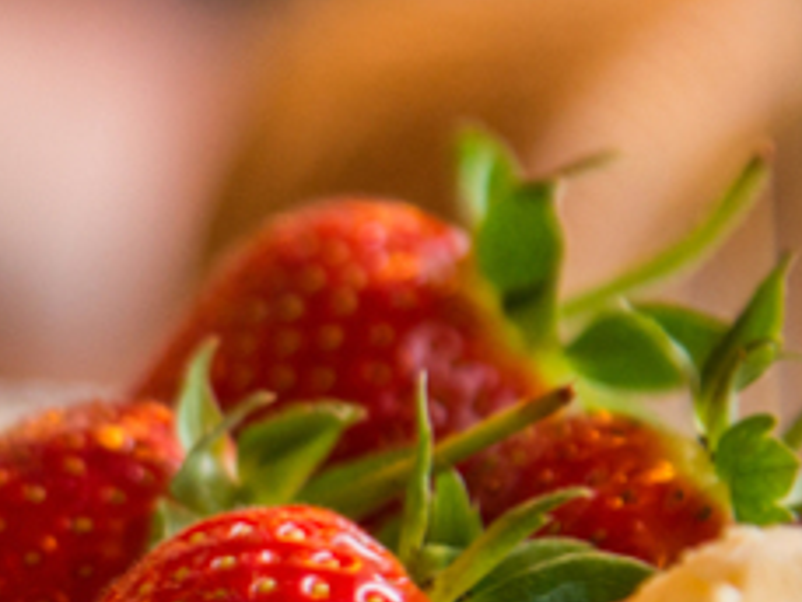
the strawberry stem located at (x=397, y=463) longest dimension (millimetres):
25
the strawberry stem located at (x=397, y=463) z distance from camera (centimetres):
37.7
